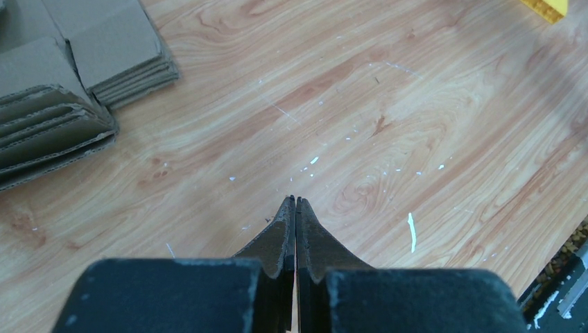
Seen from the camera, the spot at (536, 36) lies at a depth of 35.6 centimetres.
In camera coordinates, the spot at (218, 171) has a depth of 23.6 centimetres.
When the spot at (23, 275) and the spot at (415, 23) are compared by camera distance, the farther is the spot at (415, 23).
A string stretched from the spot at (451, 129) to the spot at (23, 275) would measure 36.3 centimetres.
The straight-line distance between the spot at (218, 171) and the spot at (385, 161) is 14.7 centimetres.
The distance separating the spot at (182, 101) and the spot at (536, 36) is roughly 41.0 centimetres.
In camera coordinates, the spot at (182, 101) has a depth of 24.2 centimetres.
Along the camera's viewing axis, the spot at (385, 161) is 27.1 centimetres out.
